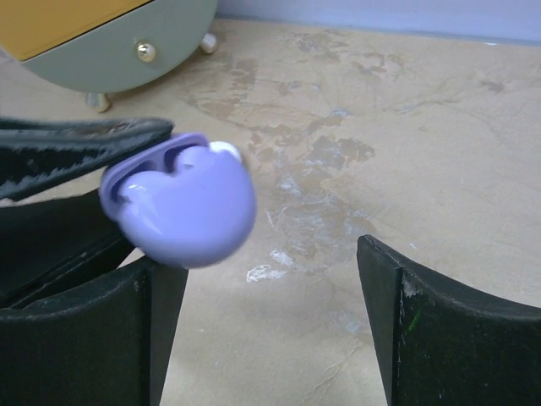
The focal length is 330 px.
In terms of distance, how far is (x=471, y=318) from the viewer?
0.211 ft

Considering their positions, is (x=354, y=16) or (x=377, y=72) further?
(x=354, y=16)

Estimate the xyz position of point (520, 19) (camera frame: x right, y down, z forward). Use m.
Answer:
(0.273, -0.210, 0.368)

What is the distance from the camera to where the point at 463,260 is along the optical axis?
0.26 meters

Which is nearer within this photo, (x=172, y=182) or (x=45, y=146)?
(x=45, y=146)

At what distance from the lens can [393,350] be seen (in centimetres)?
10.6

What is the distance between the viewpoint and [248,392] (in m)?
0.24

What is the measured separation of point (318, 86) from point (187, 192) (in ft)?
1.00

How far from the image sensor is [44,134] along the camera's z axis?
3.47 inches

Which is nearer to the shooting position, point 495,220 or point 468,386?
point 468,386

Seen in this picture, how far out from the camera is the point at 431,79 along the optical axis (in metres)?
0.36

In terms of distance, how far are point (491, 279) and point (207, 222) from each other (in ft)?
0.79

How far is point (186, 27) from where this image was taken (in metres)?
0.36

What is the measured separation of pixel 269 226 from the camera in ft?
0.98

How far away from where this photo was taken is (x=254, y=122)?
362 millimetres

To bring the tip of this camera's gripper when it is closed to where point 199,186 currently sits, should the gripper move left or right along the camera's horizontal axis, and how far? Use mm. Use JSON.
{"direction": "left", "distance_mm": 25}

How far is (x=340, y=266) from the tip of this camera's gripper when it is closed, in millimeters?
138

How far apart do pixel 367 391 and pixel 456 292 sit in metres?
0.18

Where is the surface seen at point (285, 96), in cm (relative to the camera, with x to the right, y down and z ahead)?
(1.0, -12.5, 37.4)

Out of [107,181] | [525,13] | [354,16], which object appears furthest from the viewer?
[354,16]

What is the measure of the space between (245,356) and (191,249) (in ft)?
0.56

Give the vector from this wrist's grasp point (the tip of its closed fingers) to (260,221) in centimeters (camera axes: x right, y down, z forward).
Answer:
(-1.3, -0.3, 15.2)

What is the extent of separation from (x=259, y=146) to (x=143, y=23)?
17.4 cm

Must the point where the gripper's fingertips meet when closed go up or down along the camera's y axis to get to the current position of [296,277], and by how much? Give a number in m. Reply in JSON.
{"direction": "down", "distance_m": 0.042}

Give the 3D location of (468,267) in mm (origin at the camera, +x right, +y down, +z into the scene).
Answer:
(151, 47, 258)

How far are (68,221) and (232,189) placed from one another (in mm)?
57

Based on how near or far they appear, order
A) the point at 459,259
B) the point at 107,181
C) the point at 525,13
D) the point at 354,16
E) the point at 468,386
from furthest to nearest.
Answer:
1. the point at 354,16
2. the point at 525,13
3. the point at 459,259
4. the point at 107,181
5. the point at 468,386
